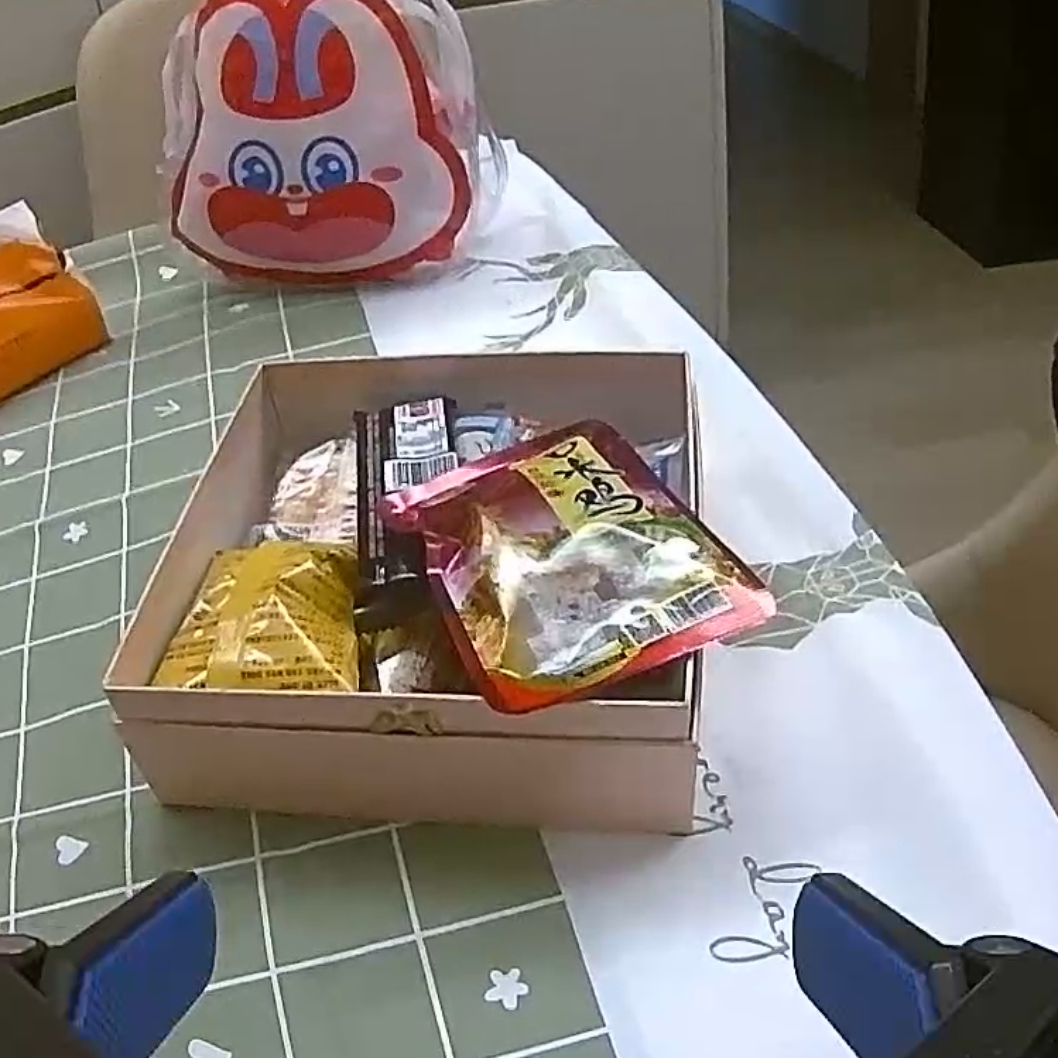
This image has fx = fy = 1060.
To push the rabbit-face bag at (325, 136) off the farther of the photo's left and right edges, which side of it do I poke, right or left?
left
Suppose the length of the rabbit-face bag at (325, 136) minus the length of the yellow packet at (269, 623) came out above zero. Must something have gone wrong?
no
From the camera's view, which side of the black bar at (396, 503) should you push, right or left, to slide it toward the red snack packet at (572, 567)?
left
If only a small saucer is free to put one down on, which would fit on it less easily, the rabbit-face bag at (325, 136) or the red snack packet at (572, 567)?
the rabbit-face bag
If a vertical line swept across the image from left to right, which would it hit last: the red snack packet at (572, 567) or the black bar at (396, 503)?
the red snack packet
